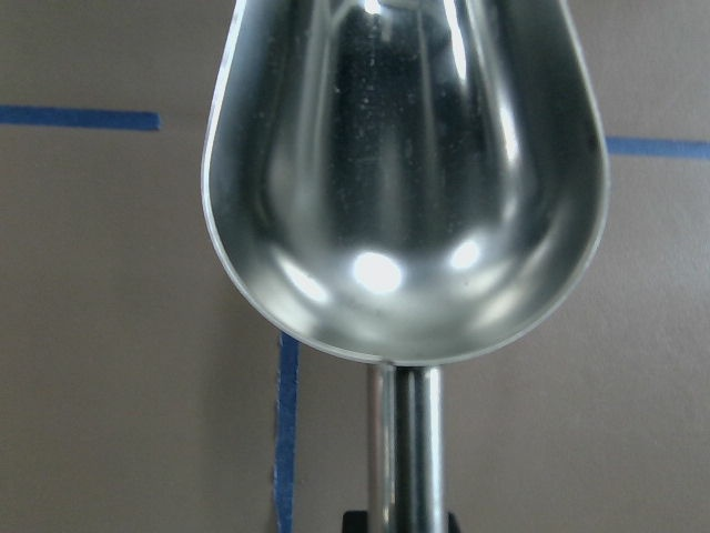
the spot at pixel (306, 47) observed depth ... 5.8 inches.
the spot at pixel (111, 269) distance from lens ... 10.2 inches.
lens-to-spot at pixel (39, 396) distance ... 10.0 inches.
